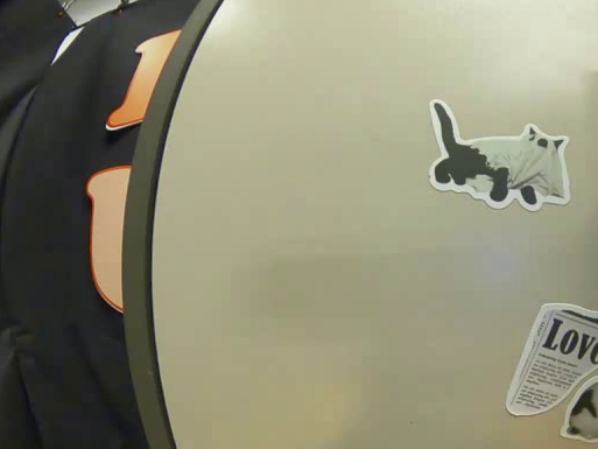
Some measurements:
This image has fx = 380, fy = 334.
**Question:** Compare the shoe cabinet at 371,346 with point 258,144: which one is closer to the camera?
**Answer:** the shoe cabinet at 371,346

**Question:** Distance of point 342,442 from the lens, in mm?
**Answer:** about 130 mm

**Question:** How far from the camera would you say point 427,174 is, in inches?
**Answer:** about 5.2 in

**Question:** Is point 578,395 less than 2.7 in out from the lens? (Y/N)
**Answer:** N

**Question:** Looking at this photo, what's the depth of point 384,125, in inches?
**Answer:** about 5.6 in

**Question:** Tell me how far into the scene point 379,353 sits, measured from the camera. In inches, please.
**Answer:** about 5.1 in

